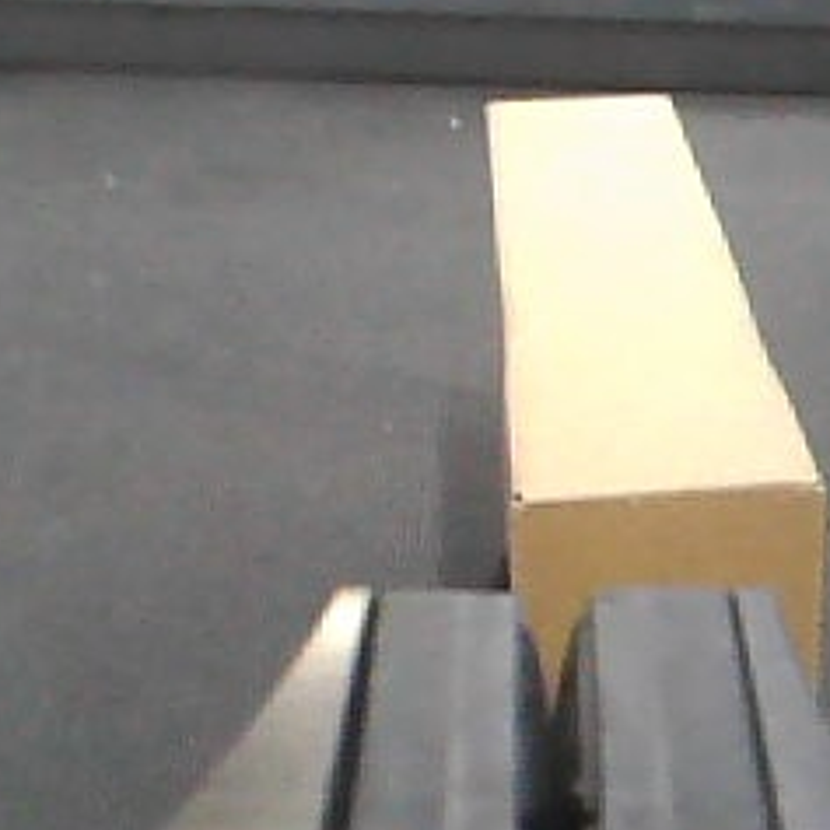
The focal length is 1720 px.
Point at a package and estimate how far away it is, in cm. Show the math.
Location: (639, 323)
Endpoints: (504, 393), (780, 380)
Size in the image = √((780 - 504)² + (393 - 380)²) = 276 px
Actual size ≈ 5.5 cm
Depth = focal length · actual size / size in the image = 1720 · 5.5 / 276 = 34.3 cm
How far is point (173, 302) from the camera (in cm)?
71.8
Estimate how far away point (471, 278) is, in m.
0.743
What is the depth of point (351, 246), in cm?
77.4
